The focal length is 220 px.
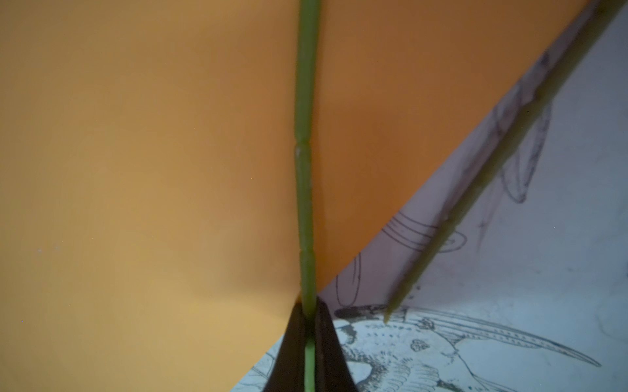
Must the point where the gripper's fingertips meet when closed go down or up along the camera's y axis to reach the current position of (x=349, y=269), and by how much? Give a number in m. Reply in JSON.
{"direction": "up", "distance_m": 0.022}

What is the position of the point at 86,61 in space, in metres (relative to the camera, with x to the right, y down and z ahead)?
(-0.064, -0.035, 0.063)

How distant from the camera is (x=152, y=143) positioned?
0.07m

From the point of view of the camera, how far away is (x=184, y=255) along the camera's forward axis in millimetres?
89

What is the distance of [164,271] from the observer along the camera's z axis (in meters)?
0.09

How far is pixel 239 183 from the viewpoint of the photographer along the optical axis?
0.07 m

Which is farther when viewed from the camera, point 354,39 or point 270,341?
point 270,341

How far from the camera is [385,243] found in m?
0.08

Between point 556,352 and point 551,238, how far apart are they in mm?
56

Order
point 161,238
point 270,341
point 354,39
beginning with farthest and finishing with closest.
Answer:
point 270,341
point 161,238
point 354,39

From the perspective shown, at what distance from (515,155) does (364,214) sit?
0.150 ft

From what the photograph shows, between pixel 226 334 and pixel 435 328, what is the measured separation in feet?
0.31

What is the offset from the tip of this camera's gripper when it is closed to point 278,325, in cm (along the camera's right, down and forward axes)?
(-1.3, 0.8, 0.7)

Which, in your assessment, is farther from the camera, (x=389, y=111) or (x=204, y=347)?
(x=204, y=347)

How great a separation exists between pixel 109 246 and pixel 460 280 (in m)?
0.14

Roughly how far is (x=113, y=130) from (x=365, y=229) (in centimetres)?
8.8

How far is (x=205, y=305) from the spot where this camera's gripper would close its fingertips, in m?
0.05

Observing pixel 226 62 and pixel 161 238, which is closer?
pixel 226 62

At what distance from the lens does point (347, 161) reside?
6.9 cm

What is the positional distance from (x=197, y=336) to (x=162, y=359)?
0.03 m

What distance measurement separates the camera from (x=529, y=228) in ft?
0.23

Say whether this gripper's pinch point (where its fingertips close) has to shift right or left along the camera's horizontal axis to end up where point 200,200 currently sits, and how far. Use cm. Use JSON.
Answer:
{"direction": "left", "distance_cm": 3.7}

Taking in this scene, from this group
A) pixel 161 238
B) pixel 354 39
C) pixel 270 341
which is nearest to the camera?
pixel 354 39

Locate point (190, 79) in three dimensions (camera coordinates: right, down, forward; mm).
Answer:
(-33, -29, 62)

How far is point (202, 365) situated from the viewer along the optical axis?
0.392ft

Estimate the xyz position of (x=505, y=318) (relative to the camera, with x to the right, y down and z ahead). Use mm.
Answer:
(78, 47, 87)

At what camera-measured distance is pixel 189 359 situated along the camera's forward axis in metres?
0.12
